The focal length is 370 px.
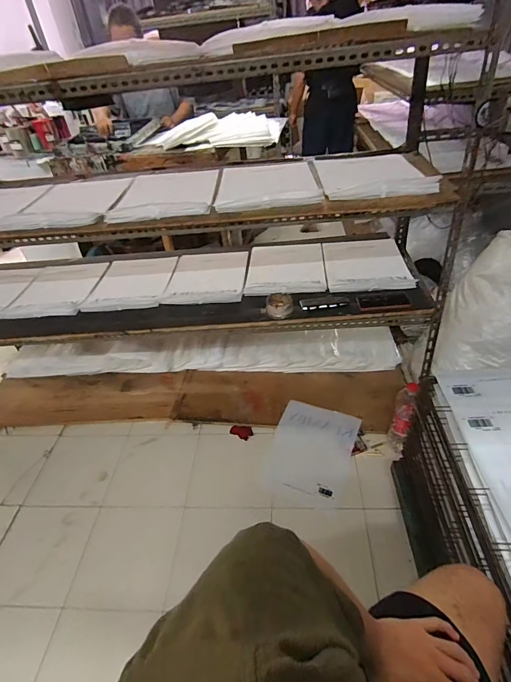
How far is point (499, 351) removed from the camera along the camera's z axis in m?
1.276

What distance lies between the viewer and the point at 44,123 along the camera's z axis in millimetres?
2199

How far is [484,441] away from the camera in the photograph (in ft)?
2.622

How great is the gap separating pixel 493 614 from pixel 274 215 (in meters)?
0.982

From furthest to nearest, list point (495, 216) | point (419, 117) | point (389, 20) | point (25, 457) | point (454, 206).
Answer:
point (495, 216), point (25, 457), point (419, 117), point (454, 206), point (389, 20)

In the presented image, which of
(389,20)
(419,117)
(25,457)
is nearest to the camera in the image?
(389,20)

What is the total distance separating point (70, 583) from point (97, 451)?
0.462 metres

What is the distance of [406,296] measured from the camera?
1.279 metres

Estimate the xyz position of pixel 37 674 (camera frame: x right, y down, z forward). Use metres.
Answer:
(-0.599, 0.914, 1.022)

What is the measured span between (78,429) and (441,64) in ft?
6.464

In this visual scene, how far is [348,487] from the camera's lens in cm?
129.5

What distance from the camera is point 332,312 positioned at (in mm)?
1306

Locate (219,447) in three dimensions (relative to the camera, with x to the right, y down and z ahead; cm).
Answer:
(-14.2, 42.0, 147.5)

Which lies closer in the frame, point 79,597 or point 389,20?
point 389,20

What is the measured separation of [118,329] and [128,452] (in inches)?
19.63

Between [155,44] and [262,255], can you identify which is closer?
[155,44]

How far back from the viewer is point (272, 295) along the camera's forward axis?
130.8cm

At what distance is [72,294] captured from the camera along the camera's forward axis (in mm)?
1574

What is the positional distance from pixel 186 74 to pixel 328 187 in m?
0.481

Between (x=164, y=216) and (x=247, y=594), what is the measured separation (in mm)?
1019

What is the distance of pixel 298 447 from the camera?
1.422 meters

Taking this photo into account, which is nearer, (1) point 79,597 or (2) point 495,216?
(1) point 79,597

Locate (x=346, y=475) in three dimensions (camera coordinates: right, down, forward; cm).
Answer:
(32.6, 48.0, 132.4)
